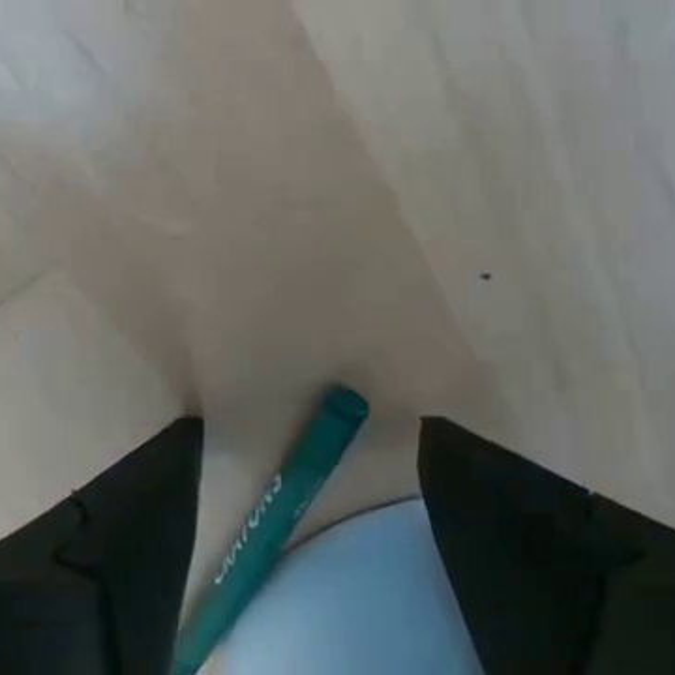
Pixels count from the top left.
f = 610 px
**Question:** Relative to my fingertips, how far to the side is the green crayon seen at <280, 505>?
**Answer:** 6mm left

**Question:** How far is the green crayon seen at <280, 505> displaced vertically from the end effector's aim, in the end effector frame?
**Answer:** 9mm down

